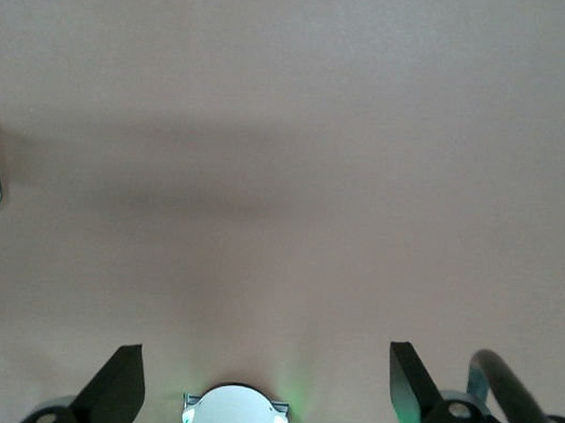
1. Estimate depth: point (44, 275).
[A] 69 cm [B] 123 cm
[A] 69 cm
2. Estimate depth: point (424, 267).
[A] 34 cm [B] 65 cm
[B] 65 cm
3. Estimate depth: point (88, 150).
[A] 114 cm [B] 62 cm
[B] 62 cm
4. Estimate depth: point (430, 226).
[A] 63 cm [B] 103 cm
[A] 63 cm
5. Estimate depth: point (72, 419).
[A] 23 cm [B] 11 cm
[B] 11 cm
